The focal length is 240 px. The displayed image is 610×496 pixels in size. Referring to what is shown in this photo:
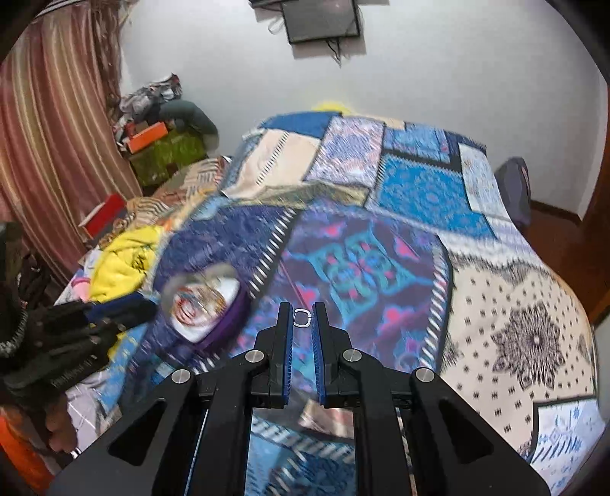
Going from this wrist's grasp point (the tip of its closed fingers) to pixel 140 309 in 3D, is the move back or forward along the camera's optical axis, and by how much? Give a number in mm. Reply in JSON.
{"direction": "forward", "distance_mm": 21}

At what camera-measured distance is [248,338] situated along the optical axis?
0.730ft

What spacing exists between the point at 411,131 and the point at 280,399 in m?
0.746

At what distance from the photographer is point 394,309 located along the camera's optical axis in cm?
21.5

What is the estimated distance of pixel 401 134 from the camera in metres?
0.574

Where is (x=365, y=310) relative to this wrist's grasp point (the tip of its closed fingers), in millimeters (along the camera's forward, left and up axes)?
(92, -66, -20)

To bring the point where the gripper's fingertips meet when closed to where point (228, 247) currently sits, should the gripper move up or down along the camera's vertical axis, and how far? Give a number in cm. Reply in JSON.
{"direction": "up", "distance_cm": 4.4}

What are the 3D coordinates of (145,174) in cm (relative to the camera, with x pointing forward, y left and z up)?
(142.1, 113.2, 57.7)

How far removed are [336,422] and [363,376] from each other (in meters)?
0.137

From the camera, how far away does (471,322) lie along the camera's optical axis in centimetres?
18.6

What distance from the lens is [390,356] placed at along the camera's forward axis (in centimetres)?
19.6

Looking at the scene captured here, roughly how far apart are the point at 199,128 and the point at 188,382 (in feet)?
5.891

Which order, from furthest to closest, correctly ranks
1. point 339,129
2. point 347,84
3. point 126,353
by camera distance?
point 347,84
point 339,129
point 126,353

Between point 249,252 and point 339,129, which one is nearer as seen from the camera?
point 249,252

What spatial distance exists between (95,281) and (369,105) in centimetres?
147.8

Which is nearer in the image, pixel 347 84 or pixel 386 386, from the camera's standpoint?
pixel 386 386

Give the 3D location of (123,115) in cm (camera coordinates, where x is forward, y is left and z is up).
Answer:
(132.0, 146.6, 115.9)

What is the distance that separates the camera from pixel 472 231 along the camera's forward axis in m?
0.349

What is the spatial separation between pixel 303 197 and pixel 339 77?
1.158 meters

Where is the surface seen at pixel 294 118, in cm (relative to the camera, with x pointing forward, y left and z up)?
(67.2, 1.0, 43.3)

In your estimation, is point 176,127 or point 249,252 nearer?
point 249,252

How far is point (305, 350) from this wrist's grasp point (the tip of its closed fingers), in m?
0.100

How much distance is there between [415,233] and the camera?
287mm

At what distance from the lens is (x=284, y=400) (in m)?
0.065

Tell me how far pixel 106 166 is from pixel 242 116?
1111 mm

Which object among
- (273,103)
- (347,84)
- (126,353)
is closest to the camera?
(126,353)

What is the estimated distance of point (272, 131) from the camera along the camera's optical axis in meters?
0.631
